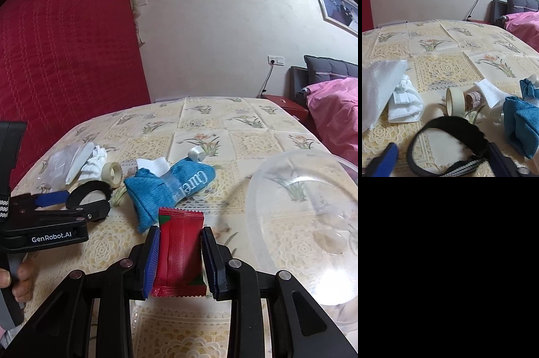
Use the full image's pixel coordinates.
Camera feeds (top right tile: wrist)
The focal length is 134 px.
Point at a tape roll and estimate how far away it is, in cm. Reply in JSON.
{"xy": [455, 102], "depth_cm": 12.6}
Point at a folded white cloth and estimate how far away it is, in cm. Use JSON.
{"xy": [405, 105], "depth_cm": 13.7}
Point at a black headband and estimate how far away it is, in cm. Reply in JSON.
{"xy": [453, 148], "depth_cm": 13.1}
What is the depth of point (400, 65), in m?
0.128
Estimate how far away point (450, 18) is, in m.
1.410
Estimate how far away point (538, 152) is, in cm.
12.7
